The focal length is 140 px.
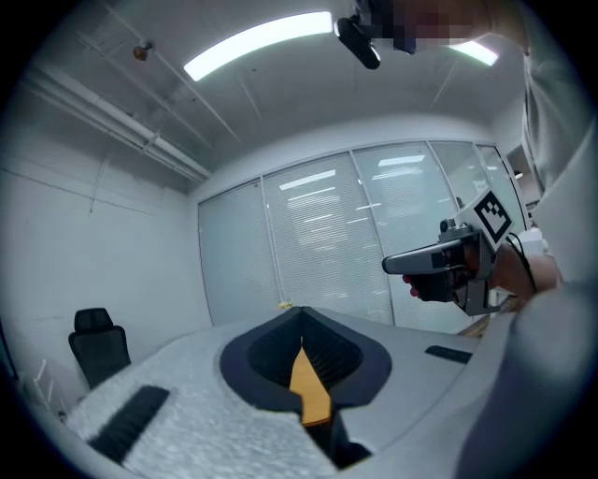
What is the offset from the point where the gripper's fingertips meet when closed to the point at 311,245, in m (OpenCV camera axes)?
(0.119, 0.016, 1.286)

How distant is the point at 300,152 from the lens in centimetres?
153.3

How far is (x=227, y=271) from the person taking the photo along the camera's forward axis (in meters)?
1.575

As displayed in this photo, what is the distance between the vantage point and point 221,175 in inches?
68.85

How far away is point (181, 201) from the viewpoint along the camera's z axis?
1.741 m

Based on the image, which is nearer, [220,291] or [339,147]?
[339,147]

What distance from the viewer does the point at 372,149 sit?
1360 mm

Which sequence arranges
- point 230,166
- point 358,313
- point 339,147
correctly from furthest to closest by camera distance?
point 230,166, point 339,147, point 358,313

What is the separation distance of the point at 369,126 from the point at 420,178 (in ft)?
2.923

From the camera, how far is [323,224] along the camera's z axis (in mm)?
1394

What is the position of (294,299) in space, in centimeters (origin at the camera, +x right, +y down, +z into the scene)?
(-4.2, 62.6, 137.1)

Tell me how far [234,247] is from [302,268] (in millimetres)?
853

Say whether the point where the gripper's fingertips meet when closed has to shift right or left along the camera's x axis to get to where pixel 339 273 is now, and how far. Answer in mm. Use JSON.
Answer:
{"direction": "right", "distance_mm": 385}

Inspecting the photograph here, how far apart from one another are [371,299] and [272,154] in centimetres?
198.9

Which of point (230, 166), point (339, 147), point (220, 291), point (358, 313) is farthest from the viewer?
point (230, 166)

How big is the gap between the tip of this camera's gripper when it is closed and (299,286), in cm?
133.9

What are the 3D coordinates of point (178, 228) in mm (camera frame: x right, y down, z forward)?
(-1674, -138, 1618)

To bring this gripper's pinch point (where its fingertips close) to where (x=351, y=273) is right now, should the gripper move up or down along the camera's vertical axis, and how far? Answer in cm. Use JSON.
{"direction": "down", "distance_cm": 28.4}

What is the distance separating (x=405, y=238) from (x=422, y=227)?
236 millimetres

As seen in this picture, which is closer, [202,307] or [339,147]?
[339,147]

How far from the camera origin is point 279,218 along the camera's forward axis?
1.499 metres

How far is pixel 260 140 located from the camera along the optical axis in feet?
5.508

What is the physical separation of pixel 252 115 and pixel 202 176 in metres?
1.214

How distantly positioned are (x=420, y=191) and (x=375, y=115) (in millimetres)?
1185

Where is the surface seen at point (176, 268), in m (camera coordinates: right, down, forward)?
(-1.561, 0.386, 1.439)

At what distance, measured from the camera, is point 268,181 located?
5.190ft

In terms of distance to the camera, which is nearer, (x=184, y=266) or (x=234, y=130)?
(x=184, y=266)
